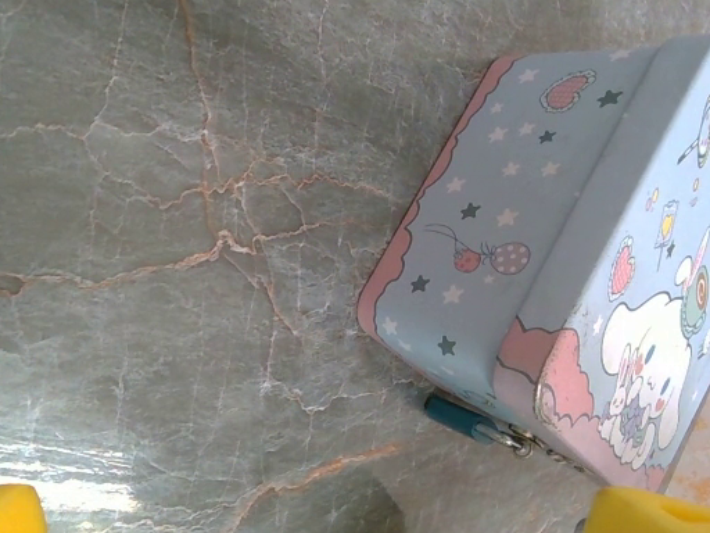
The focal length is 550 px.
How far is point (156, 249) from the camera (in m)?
0.146
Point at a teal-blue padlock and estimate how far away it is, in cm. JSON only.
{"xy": [461, 419], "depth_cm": 23.3}
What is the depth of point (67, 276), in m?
0.133
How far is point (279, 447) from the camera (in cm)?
19.7
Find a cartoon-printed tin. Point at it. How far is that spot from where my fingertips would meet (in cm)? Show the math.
Where the fingertips would meet: at (313, 511), depth ≈ 9.4 cm
Cartoon-printed tin: at (577, 251), depth ≈ 15.3 cm
Forward = object depth - fingertip depth = 15.3 - 9.4 = 5.9 cm
Right of the fingertips ≈ 7.5 cm
Down from the fingertips ≈ -5.1 cm
Distance = sqrt(forward^2 + right^2 + down^2) = sqrt(5.9^2 + 7.5^2 + (-5.1)^2) = 10.8 cm
